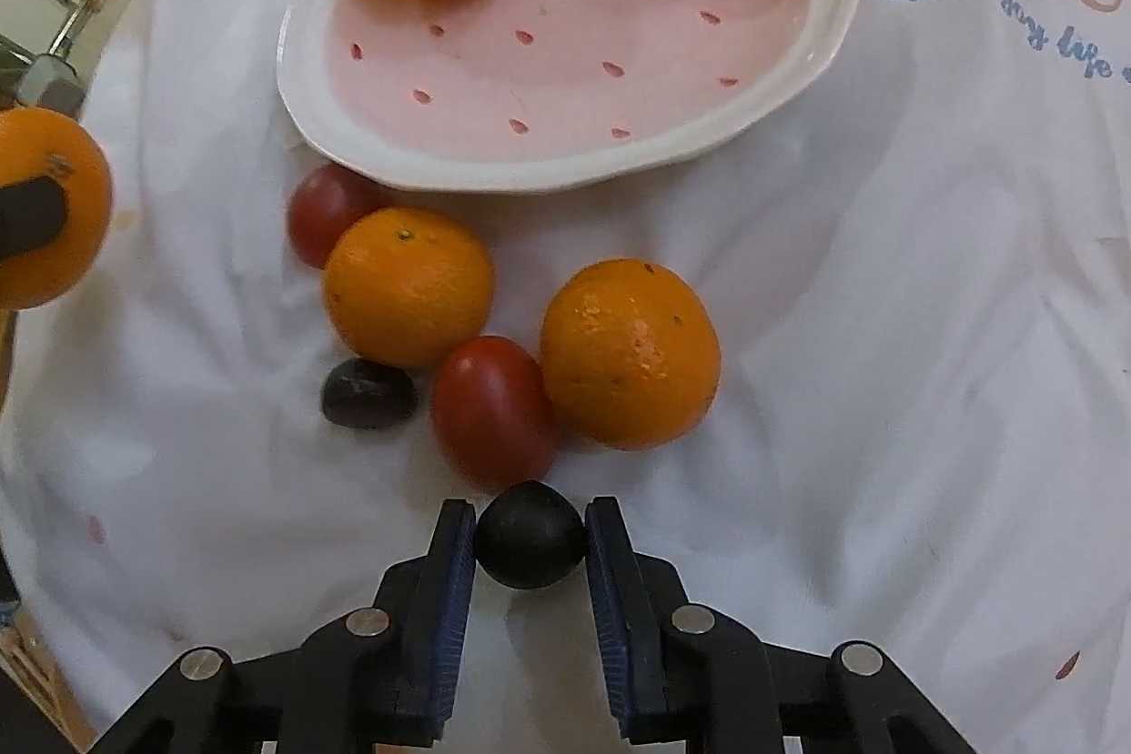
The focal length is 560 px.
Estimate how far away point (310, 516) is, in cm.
15.2
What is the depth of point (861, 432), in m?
0.12
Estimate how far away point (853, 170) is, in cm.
12.5
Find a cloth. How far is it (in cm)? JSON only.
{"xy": [984, 276], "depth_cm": 10.8}
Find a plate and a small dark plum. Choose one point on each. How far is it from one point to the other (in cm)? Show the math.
Plate: at (595, 62), depth ≈ 16.1 cm
Small dark plum: at (530, 538), depth ≈ 11.7 cm
Offset in the image plane ≈ 13.7 cm
Depth offset = 16.1 − 11.7 = 4.4 cm
Straight-line distance = √(offset in the image plane² + depth offset²) = √(13.7² + 4.4²) = 14.4 cm
